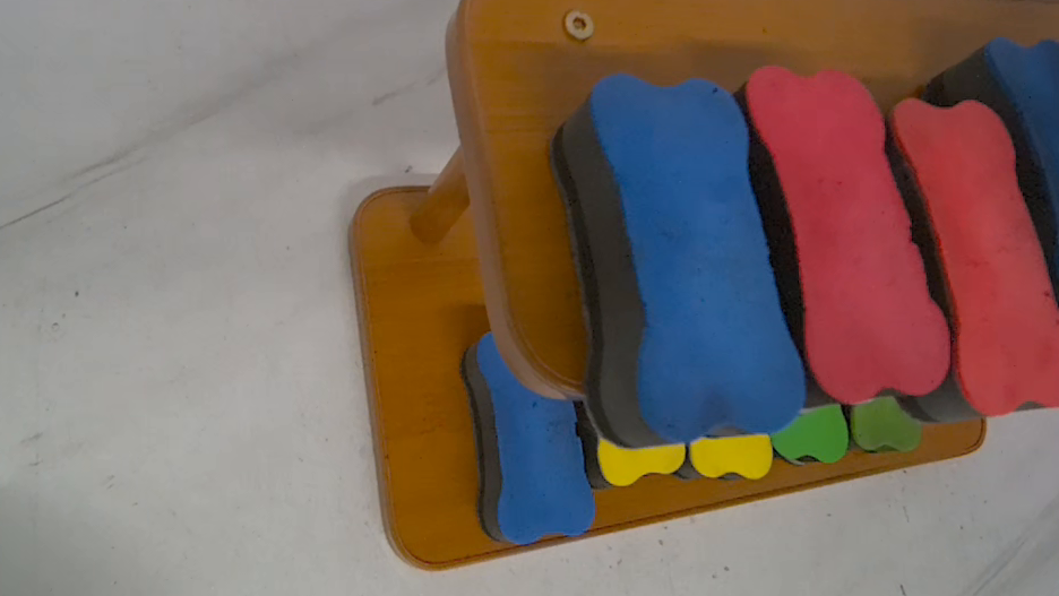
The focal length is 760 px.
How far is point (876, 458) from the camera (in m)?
0.342
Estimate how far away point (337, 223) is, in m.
0.302
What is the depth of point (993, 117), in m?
0.186
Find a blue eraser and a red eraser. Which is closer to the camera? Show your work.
Blue eraser: at (698, 369), depth: about 14.1 cm
Red eraser: at (1015, 355), depth: about 16.8 cm
Compare the depths: 14.1 < 16.8
Closer: blue eraser
